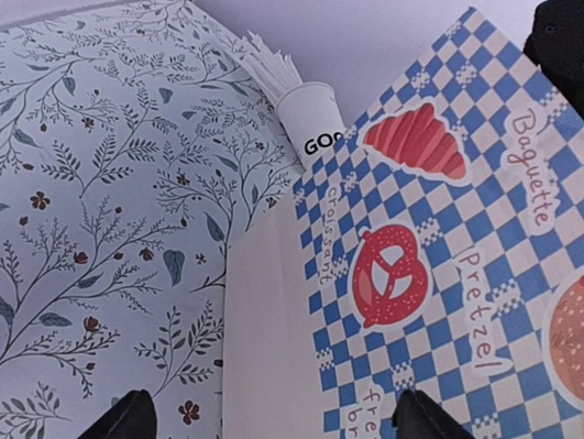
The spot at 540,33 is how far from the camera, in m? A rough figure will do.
approximately 0.14 m

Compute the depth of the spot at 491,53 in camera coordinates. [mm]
approximately 157 mm

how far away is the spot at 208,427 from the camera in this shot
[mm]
approximately 238 mm

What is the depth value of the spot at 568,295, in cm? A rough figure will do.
approximately 11 cm

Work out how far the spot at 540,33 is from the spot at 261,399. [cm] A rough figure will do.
approximately 26 cm

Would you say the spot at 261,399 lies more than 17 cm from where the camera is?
yes

